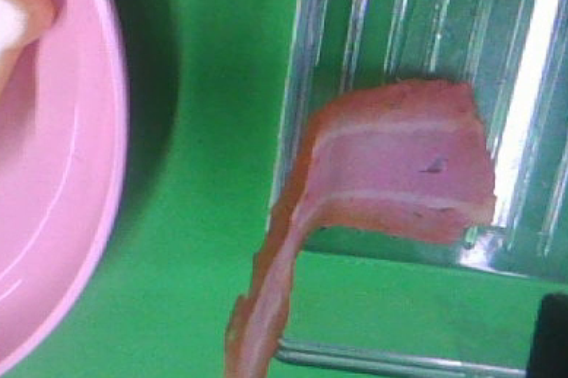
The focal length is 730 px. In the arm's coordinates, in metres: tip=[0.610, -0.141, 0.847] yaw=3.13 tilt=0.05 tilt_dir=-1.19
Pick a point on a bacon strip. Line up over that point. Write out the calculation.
Bacon strip: at (393, 159)
Spot straight below the gripper: (262, 335)
Gap right in the image ≈ 0.036 m
Gap up in the image ≈ 0.004 m
Image right, in the arm's axes = (cos(yaw), sin(yaw)) = (cos(3.13), sin(3.13)) = (-1.000, 0.012)
Image up, in the arm's axes = (-sin(yaw), cos(yaw)) = (-0.012, -1.000)
Move = gap right × image right + gap up × image up = 0.036 × (-1.000, 0.012) + 0.004 × (-0.012, -1.000) = (-0.036, -0.004) m
Target = tip + move = (0.610, -0.141) + (-0.036, -0.004) = (0.574, -0.145) m
Distance to move = √((-0.036)² + (-0.004)²) = 0.036 m
Lined up before the move (within 0.02 m)? 0.036 ≥ 0.02, so no
